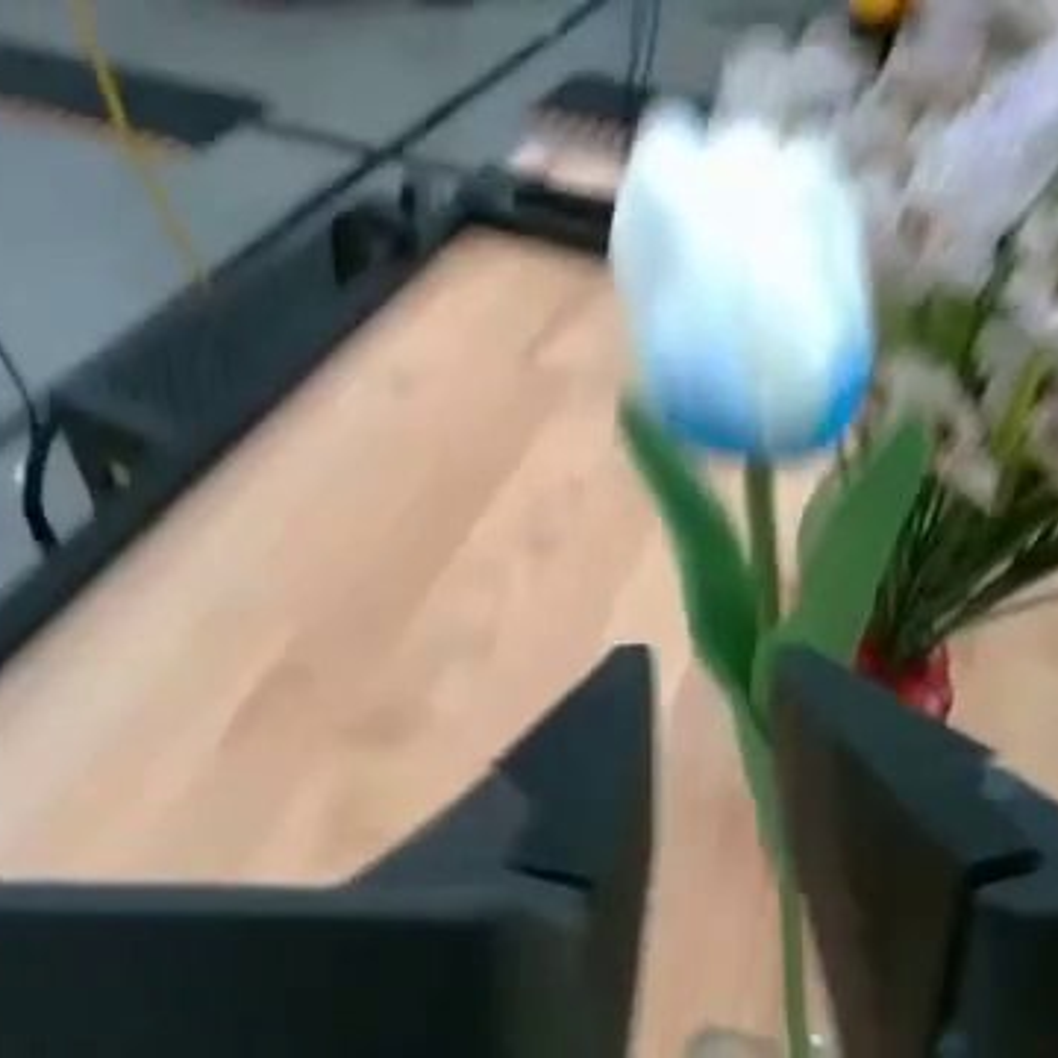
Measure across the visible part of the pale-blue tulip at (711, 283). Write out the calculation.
True span ≈ 3.4 cm
Endpoints: (624, 296), (865, 261)
Span in the image = √((865 - 624)² + (296 - 261)²) = 244 px
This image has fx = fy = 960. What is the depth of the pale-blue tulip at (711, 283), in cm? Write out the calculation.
Depth = focal length × true span / span in the image = 960 × 3.4 / 244 = 13.4 cm
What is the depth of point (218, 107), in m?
3.359
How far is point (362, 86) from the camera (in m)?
3.576
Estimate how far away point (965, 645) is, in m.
0.519
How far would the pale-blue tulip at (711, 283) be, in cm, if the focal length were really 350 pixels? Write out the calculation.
Depth = focal length × true span / span in the image = 350 × 3.4 / 244 = 4.9 cm
